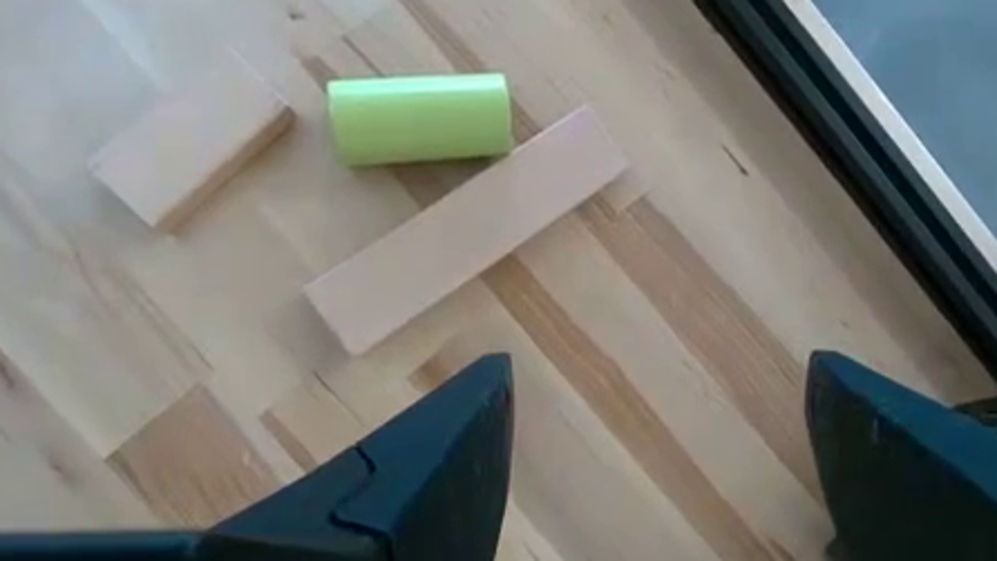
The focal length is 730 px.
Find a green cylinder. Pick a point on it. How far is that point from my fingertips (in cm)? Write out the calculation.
Where the fingertips would meet: pixel (669, 381), depth ≈ 10.9 cm
Green cylinder: pixel (414, 119), depth ≈ 24.6 cm
Forward = object depth − fingertip depth = 24.6 − 10.9 = 13.7 cm
Right of the fingertips ≈ -7.3 cm
Down from the fingertips ≈ -6.5 cm
Straight-line distance = √(forward² + right² + down²) = √(13.7² + (-7.3)² + (-6.5)²) = 16.8 cm
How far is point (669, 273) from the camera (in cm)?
29.0
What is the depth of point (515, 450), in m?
0.270
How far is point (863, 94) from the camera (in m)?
0.299
